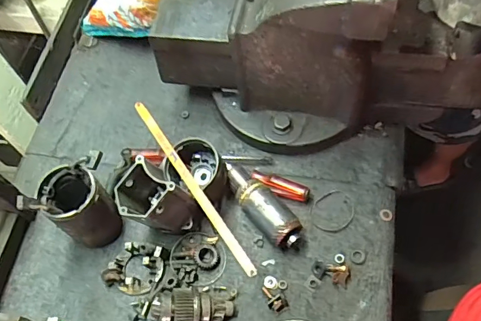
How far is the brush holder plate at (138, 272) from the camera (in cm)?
58.3
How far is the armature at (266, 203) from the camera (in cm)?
61.1
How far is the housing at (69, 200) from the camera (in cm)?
57.6
